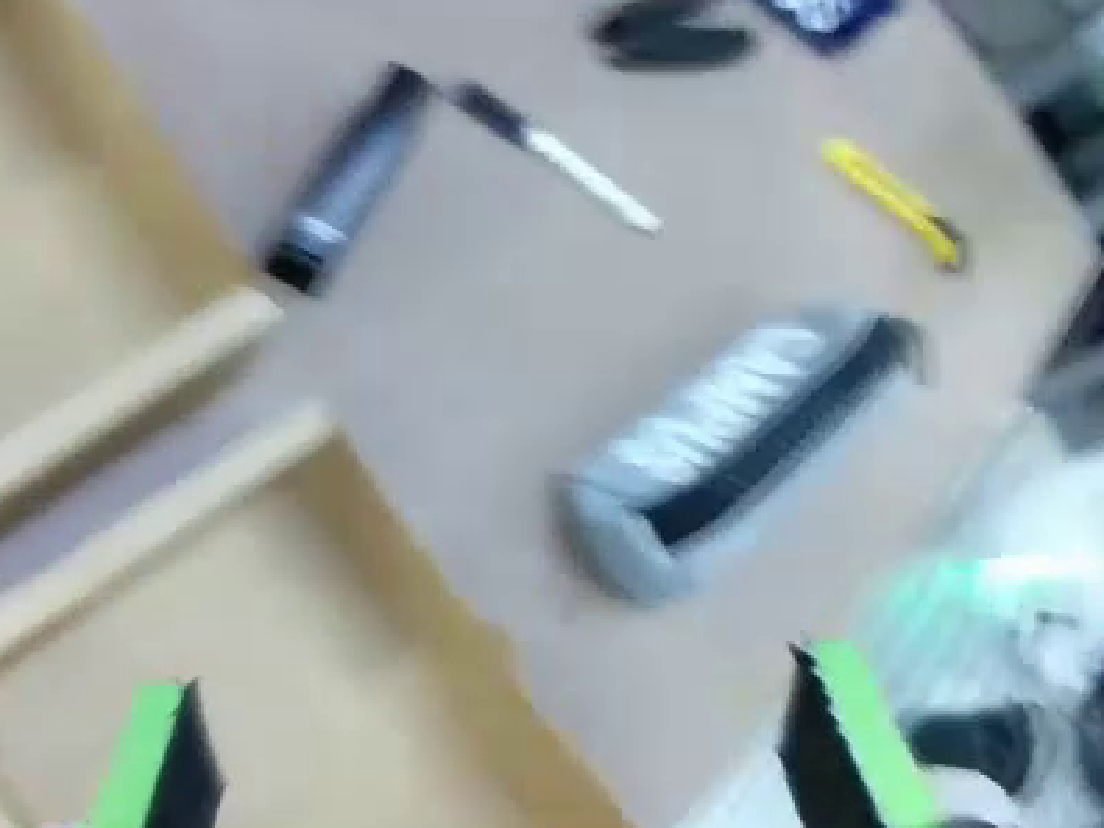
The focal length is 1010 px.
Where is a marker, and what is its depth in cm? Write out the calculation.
Position in the image: (494, 112)
Edges: (458, 87), (658, 228)
Size in pixels = √((658 - 458)² + (228 - 87)²) = 245 px
Real size ≈ 14.8 cm
Depth = focal length · real size / size in pixels = 1010 · 14.8 / 245 = 61.0 cm
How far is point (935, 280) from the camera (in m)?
0.713
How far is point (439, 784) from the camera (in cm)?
45.3
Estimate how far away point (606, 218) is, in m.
0.585
